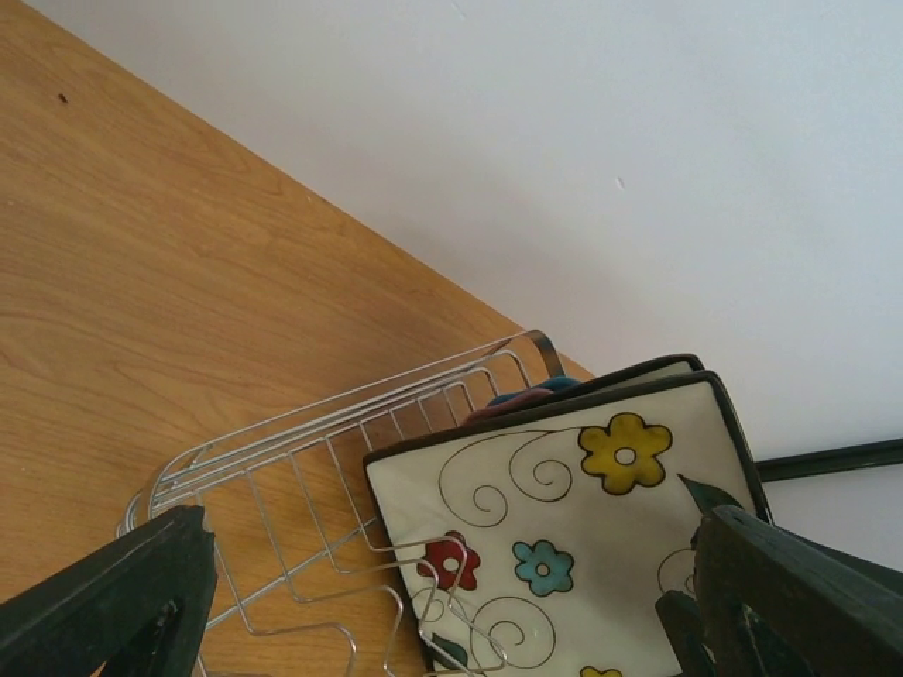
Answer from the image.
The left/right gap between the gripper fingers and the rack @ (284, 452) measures eleven centimetres to the left.
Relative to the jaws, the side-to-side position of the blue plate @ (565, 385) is seven centimetres to the right.
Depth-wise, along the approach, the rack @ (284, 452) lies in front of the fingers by twenty-two centimetres.
